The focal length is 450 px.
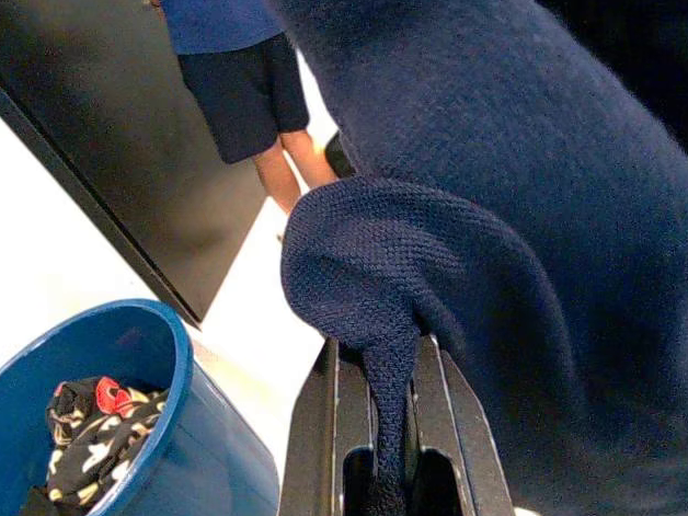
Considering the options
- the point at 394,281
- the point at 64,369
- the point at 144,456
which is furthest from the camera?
the point at 64,369

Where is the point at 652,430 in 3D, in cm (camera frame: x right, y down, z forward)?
(7.1, 4.0, 10.2)

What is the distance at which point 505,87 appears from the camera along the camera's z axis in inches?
3.17

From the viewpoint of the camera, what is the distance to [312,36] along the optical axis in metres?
0.10

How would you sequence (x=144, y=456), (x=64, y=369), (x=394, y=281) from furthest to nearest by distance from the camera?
(x=64, y=369)
(x=144, y=456)
(x=394, y=281)

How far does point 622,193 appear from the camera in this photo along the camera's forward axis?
82mm

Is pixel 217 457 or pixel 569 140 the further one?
pixel 217 457

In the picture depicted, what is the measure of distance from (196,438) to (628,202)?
42.9 cm

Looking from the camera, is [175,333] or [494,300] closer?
[494,300]

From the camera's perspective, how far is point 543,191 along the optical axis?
83mm

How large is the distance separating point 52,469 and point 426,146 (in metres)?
0.54

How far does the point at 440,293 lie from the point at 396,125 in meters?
0.03

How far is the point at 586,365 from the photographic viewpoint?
10.0cm

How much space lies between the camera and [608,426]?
0.340 feet

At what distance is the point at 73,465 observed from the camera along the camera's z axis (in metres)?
0.44

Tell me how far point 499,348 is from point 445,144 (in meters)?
0.04

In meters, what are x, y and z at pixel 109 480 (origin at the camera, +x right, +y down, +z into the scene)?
(-0.220, 0.208, 0.416)

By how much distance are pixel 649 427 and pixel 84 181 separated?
1054 mm

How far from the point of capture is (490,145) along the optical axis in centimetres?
8.2

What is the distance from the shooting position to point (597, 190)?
0.08 metres

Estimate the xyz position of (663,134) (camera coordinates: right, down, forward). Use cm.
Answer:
(5.8, -2.3, 8.0)

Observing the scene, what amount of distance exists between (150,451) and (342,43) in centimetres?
36.3
